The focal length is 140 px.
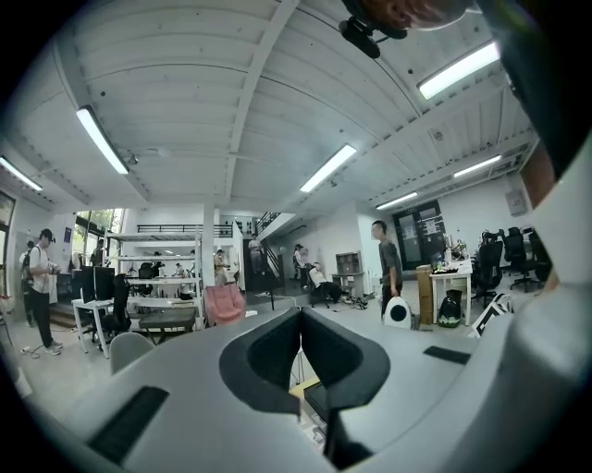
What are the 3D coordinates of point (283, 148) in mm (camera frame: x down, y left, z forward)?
(-1365, 239, 1895)

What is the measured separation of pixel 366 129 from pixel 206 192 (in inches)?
129.50

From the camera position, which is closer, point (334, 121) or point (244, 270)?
point (334, 121)

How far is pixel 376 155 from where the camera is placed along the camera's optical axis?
6.762ft

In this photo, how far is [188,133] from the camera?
1.281 m

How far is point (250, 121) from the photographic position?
1.370 m

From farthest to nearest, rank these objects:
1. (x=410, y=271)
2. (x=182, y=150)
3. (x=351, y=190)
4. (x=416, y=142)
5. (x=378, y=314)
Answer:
(x=410, y=271) → (x=351, y=190) → (x=378, y=314) → (x=416, y=142) → (x=182, y=150)

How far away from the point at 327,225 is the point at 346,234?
791mm

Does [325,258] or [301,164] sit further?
[325,258]

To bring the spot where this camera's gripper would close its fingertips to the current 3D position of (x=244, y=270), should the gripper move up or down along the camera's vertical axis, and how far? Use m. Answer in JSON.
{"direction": "down", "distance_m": 1.059}

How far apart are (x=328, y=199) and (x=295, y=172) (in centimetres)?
161.6

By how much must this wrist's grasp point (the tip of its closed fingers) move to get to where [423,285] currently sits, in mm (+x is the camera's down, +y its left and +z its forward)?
(632, -1807, 1496)

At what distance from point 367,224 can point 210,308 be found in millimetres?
4533

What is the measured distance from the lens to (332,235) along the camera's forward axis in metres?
4.576

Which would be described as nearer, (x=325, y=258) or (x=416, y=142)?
(x=416, y=142)

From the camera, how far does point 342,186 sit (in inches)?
125.28

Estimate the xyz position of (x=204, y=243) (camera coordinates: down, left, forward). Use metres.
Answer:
(0.106, 1.986, 2.625)

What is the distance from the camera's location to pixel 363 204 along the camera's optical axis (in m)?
4.166

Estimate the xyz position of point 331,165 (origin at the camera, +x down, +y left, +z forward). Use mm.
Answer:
(-1032, -456, 1829)

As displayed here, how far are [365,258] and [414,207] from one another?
3.127 metres

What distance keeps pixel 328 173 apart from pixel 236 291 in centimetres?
277.4

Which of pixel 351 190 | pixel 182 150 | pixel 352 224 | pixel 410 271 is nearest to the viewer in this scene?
pixel 182 150

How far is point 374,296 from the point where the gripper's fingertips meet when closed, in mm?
4252

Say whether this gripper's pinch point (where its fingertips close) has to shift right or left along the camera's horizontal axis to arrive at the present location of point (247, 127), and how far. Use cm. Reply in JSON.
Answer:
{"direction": "left", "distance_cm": 67.0}

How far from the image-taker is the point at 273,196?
335.4cm

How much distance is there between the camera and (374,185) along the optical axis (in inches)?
126.31

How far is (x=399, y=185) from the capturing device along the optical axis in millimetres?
3182
